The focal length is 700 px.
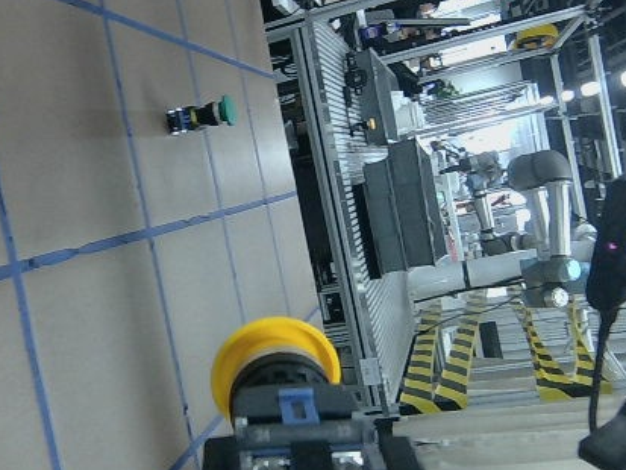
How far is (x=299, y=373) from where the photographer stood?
0.609 feet

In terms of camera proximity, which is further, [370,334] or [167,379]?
[370,334]

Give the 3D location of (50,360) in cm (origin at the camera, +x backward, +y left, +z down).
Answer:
(-53.8, 20.6, 9.8)

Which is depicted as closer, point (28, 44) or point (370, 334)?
point (28, 44)

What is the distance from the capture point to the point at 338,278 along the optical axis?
6.636 feet

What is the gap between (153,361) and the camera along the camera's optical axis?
706 mm

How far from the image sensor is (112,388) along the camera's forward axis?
0.622 metres

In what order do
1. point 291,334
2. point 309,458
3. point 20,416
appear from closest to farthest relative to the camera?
point 309,458 < point 291,334 < point 20,416

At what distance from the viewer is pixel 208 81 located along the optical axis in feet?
3.364

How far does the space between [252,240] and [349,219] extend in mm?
987

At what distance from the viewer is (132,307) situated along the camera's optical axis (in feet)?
2.240

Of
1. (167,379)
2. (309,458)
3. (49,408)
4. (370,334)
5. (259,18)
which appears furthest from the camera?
(370,334)

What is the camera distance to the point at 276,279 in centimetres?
118.4

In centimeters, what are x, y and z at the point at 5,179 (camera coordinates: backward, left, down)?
(-52.0, 23.5, -4.2)

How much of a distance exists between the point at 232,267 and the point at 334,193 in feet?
3.452

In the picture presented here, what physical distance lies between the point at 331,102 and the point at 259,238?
1.010 metres

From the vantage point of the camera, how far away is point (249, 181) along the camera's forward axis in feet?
3.737

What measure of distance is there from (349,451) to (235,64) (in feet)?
3.613

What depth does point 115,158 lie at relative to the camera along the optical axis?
701 mm

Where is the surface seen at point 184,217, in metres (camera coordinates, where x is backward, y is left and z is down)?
(-0.845, 0.157, -0.021)

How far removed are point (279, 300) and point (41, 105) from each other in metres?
0.660

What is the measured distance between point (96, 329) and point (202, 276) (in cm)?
26.9

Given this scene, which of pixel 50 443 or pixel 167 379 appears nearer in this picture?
pixel 50 443
